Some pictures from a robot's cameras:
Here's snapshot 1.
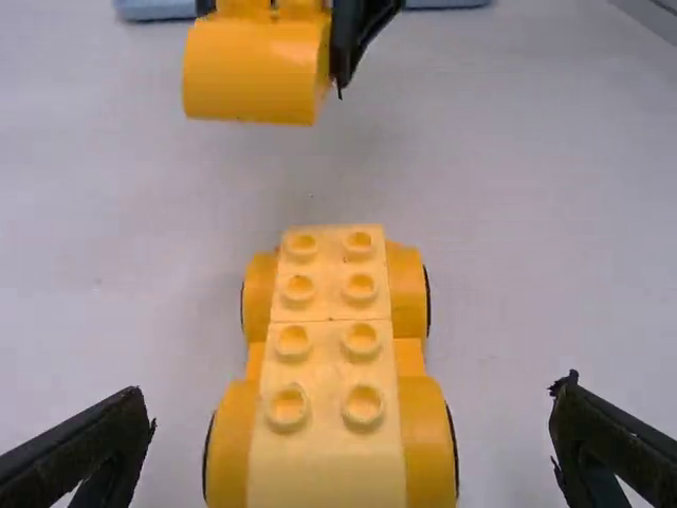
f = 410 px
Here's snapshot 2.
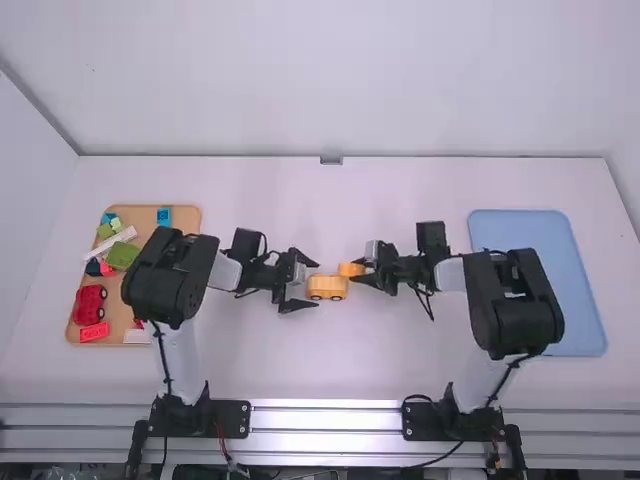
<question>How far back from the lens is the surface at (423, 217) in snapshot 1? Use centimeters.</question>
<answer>19.3</answer>
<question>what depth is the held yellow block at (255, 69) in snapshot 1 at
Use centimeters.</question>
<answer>9.5</answer>
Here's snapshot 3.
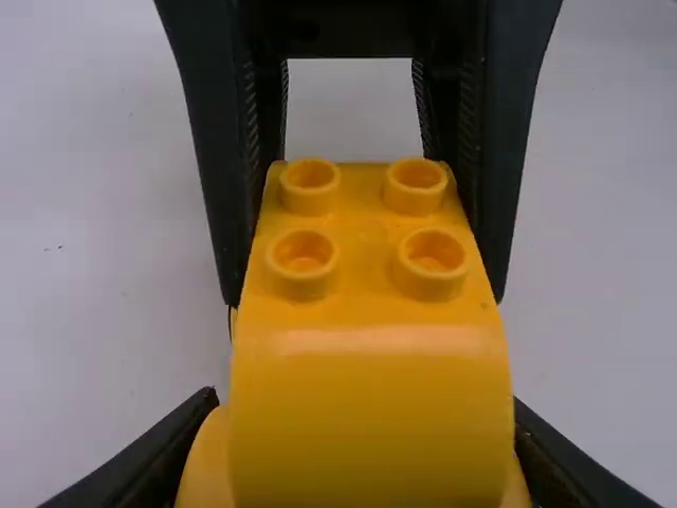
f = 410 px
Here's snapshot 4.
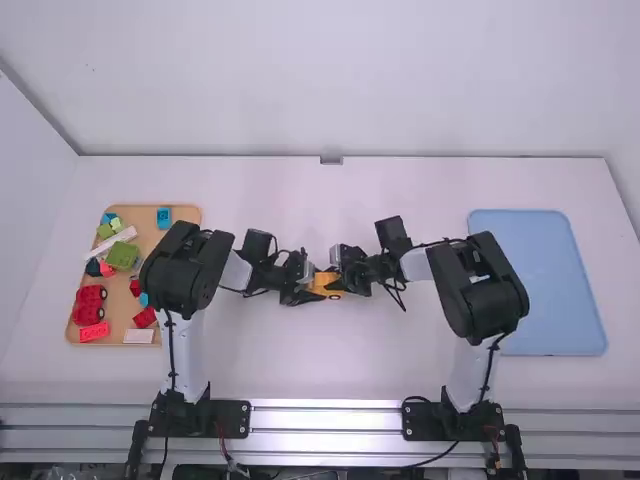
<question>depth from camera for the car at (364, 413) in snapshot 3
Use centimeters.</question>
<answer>4.9</answer>
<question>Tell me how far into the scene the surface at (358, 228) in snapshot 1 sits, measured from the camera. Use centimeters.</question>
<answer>12.9</answer>
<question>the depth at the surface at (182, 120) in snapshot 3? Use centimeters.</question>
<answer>19.2</answer>
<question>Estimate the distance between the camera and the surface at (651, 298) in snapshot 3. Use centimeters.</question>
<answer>13.5</answer>
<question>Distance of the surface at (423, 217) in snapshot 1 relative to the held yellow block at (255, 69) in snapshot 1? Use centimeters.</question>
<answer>11.6</answer>
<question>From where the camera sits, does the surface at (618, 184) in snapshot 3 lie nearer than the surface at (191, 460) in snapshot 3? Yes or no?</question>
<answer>No</answer>
